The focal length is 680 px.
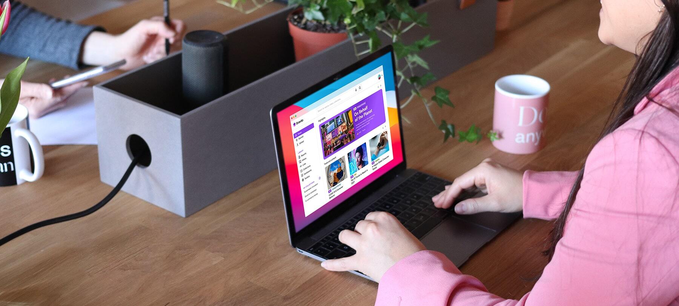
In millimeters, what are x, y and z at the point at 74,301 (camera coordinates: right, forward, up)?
(-330, 846, -185)

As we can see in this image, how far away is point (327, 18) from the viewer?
49.8 inches

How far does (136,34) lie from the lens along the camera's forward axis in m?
1.46

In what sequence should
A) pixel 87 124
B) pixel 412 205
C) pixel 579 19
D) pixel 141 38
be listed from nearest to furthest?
1. pixel 412 205
2. pixel 87 124
3. pixel 141 38
4. pixel 579 19

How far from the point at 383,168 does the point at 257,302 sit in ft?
1.07

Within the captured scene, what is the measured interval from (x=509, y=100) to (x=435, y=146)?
0.15 meters

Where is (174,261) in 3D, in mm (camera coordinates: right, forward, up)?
(-223, 917, -147)

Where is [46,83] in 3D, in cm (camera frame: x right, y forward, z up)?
(-56, 130, 13)

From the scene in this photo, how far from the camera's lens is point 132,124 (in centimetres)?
101

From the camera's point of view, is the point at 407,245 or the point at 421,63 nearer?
the point at 407,245

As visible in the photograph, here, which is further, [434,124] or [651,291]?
[434,124]

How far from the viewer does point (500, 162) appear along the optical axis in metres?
1.18

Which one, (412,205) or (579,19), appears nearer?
(412,205)

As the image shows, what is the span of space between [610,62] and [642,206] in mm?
1016

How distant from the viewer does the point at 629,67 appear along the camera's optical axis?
150 cm

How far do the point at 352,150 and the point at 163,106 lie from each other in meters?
0.37

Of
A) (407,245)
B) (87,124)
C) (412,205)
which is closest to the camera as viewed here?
(407,245)

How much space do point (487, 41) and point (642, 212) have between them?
1.01m

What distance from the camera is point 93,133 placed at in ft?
3.98

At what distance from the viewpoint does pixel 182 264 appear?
912 millimetres

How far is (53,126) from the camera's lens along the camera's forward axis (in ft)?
4.00

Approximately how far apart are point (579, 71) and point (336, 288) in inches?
34.5

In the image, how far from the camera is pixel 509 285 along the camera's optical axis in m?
0.87
